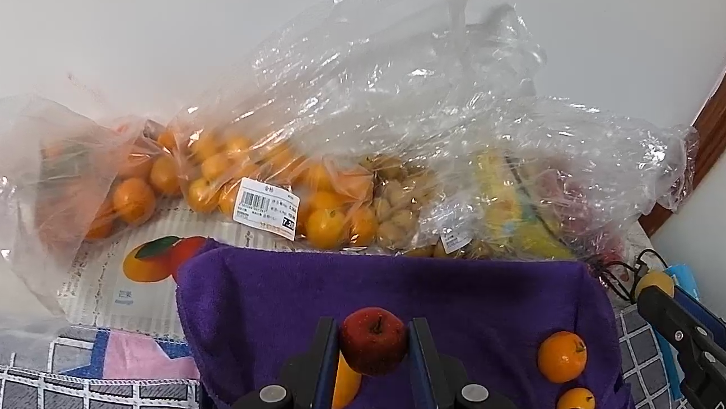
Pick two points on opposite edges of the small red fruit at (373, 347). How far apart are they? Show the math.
Actual size ≈ 2.3 cm
Edge pixels: (372, 307), (375, 375)
Size in the image = √((375 - 372)² + (375 - 307)²) = 68 px
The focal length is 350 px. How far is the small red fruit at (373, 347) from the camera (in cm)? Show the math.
Depth = focal length · actual size / size in the image = 350 · 2.3 / 68 = 11.8 cm
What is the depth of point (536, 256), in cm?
30.3
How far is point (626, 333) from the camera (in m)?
0.29
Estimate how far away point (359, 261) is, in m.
0.24
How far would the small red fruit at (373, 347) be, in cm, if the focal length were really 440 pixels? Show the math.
Depth = focal length · actual size / size in the image = 440 · 2.3 / 68 = 14.9 cm
